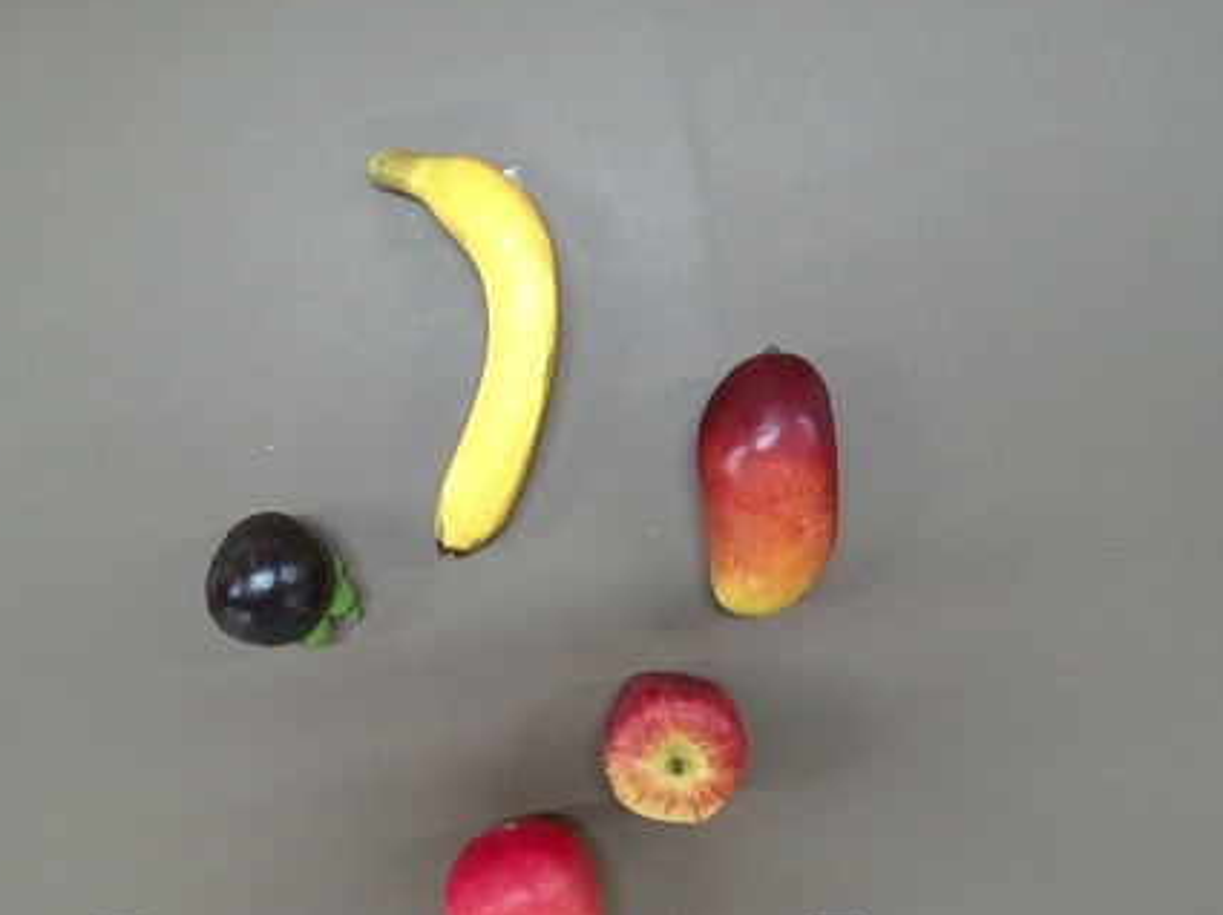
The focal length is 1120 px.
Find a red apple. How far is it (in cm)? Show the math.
Position in the image: (674, 743)
Endpoints: (674, 671), (674, 821)
Size in the image = 821 − 671 = 150 px
Physical size ≈ 6.8 cm
Depth = focal length × physical size / size in the image = 1120 × 6.8 / 150 = 50.8 cm
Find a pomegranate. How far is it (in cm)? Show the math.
Position in the image: (522, 904)
Endpoints: (444, 907), (602, 907)
Size in the image = 602 − 444 = 158 px
Physical size ≈ 7.5 cm
Depth = focal length × physical size / size in the image = 1120 × 7.5 / 158 = 53.2 cm
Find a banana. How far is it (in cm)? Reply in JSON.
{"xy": [487, 214], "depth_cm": 50.4}
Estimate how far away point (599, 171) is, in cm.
52.9
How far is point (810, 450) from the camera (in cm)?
48.7
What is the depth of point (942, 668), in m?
0.556
